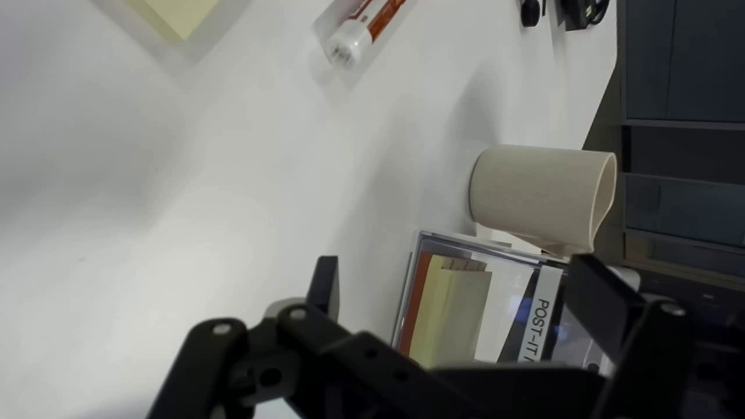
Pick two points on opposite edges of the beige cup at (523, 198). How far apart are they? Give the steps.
True size ≈ 12.6 cm
Edge pixels: (469, 194), (610, 206)
Size in the image = √((610 - 469)² + (206 - 194)²) = 142 px
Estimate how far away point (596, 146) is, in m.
3.786
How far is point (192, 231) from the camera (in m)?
0.179
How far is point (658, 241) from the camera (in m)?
4.822
